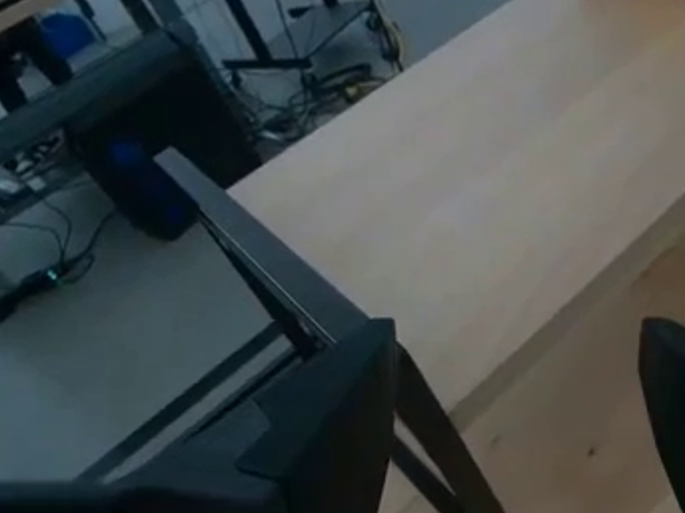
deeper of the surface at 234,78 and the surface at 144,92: The surface at 234,78.
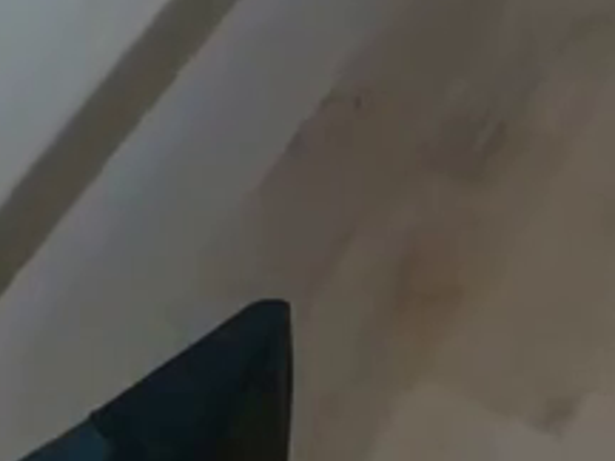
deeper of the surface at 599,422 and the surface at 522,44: The surface at 522,44.
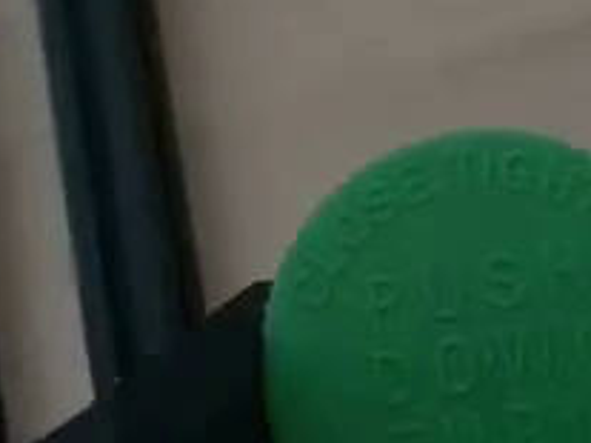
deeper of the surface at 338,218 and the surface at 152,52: The surface at 152,52.
